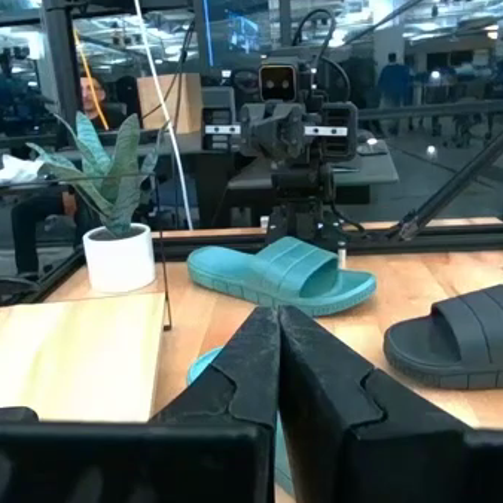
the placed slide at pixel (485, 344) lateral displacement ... 20.3cm to the right
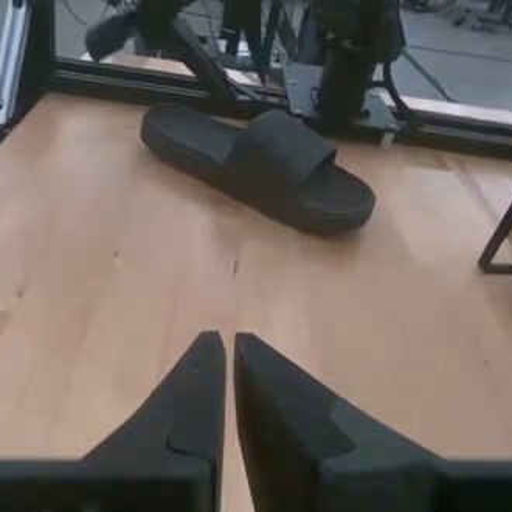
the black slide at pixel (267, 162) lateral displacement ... 5.5cm to the right
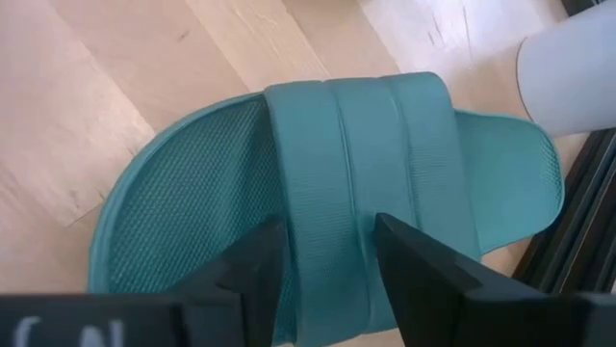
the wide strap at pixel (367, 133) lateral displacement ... 1.0cm to the right
